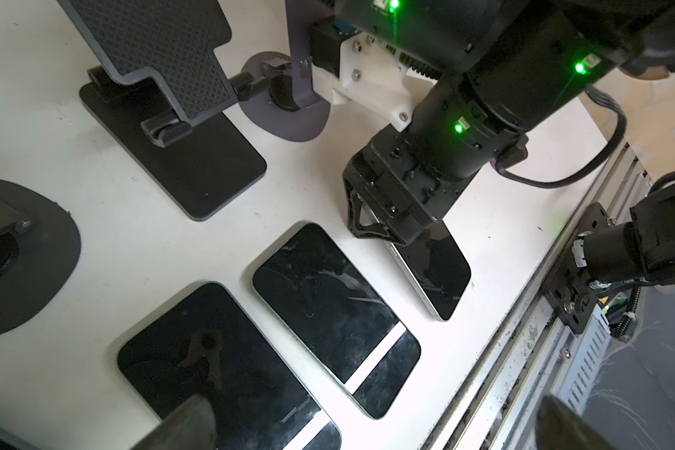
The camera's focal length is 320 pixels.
(1) gripper has to go left to reach the phone at pixel (307, 282)?
Solution: yes
